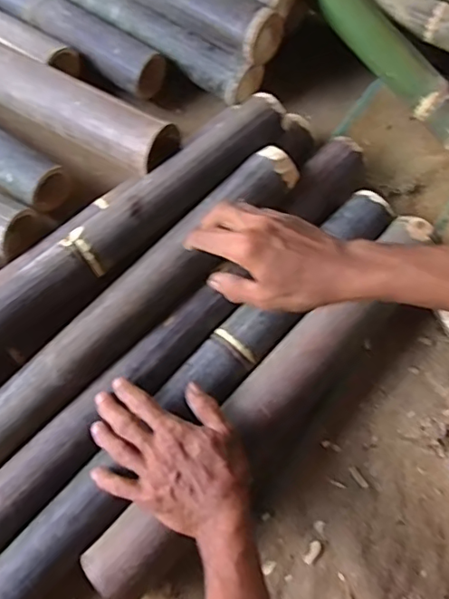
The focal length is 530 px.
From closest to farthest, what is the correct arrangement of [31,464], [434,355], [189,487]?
1. [189,487]
2. [31,464]
3. [434,355]

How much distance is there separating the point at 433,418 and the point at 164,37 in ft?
2.10

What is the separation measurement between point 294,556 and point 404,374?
24.0 centimetres

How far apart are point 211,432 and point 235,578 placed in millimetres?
131

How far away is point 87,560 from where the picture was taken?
21.64 inches

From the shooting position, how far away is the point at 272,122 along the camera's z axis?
2.121ft

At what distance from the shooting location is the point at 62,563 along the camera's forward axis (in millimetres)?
562

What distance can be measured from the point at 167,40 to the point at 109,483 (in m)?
0.60

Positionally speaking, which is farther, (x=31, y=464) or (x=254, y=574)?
(x=31, y=464)

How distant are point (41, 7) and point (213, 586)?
79.6 centimetres

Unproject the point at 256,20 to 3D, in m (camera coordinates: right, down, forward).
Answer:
(0.043, -0.373, 0.681)

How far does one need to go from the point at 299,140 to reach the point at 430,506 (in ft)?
1.54

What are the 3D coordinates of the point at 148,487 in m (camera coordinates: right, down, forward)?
(-0.074, 0.181, 0.540)

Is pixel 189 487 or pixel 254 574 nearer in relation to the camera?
pixel 254 574

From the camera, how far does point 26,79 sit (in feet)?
2.22

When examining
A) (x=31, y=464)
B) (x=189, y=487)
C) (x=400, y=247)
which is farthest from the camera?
(x=31, y=464)

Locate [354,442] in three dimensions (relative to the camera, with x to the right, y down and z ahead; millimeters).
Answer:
(151, 165, 632)

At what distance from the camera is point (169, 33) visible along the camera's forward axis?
75.8cm

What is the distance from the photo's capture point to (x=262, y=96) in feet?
2.14

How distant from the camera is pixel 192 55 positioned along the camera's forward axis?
0.76 meters

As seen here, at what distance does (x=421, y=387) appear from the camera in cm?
64.7

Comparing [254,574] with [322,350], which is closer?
[254,574]

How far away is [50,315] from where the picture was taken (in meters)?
0.62
